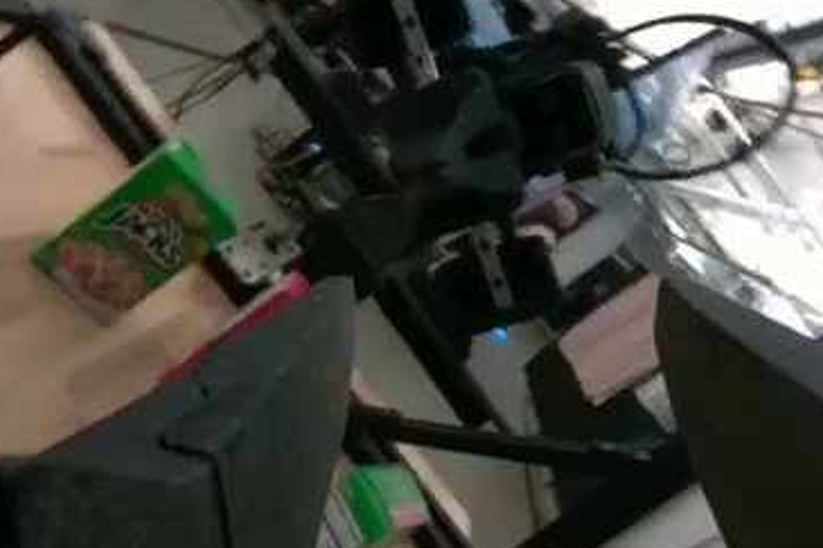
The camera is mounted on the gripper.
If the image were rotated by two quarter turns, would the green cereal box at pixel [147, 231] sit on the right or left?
right
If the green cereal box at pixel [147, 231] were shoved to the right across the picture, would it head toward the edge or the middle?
the middle
